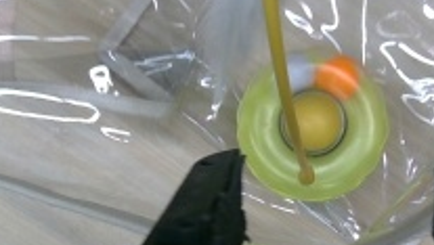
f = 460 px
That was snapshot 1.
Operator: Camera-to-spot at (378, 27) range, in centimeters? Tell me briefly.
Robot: 29.8cm, roughly.
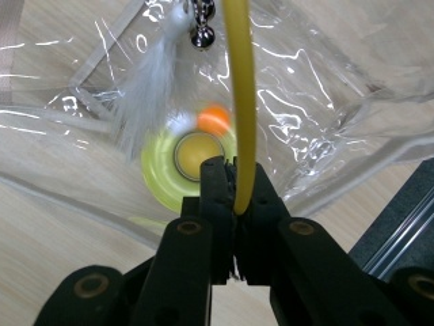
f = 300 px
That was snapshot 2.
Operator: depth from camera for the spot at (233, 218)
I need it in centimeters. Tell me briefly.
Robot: Its depth is about 8.8cm.
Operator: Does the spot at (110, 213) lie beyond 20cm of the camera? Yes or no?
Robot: yes
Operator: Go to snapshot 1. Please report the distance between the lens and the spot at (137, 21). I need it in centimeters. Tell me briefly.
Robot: 31.3cm or so.
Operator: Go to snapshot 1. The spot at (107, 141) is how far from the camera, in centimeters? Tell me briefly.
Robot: Looks like 31.7cm.
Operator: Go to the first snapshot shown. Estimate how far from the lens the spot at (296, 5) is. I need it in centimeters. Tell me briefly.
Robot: Close to 30.3cm.
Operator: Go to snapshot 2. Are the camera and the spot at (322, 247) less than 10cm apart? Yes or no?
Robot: yes
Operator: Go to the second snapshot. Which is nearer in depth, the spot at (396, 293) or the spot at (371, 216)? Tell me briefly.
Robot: The spot at (396, 293) is nearer the lens.
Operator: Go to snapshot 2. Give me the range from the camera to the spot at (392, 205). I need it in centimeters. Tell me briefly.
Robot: Somewhere near 111.9cm.
